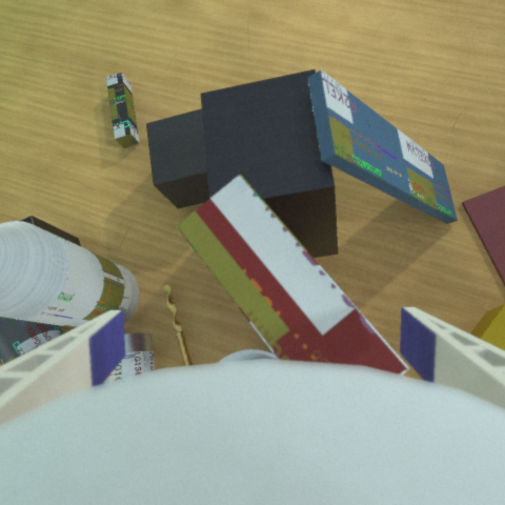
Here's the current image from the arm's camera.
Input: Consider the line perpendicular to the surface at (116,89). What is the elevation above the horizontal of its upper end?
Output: Roughly 90°.
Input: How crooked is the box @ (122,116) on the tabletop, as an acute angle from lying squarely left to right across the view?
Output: Roughly 78°.
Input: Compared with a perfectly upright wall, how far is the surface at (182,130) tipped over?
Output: Roughly 90°.
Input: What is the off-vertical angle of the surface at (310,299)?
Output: Roughly 90°.
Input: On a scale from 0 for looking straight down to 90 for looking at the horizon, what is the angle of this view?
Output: Roughly 19°.
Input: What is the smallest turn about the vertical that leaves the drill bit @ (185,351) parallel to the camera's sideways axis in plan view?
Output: Roughly 71°.
